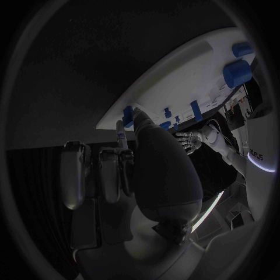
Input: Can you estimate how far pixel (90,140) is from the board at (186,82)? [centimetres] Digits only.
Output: 27.1
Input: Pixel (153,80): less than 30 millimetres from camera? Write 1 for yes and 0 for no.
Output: 0
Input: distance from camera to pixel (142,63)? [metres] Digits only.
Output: 0.071
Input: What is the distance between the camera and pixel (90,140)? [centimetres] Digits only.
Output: 22.8
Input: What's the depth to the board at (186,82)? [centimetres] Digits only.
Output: 8.1
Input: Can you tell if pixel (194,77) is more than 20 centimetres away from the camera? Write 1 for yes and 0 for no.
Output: 0
